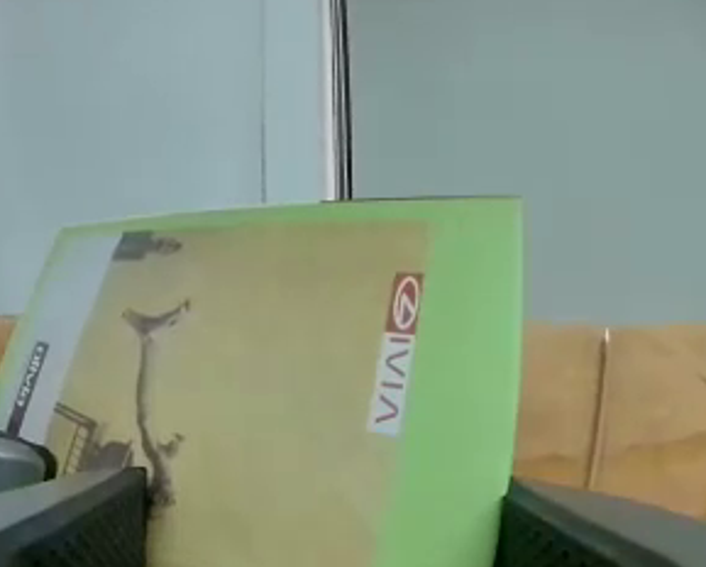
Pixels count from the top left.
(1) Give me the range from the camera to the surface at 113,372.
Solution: 11.5 centimetres.
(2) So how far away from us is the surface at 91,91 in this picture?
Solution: 58.2 centimetres.
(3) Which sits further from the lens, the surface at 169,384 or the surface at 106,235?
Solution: The surface at 106,235.
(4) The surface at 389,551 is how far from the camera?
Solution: 8.1 centimetres.
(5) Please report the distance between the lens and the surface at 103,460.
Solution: 10.2 centimetres.
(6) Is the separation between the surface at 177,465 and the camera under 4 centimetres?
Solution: No.
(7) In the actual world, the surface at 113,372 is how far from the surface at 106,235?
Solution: 6.6 centimetres.
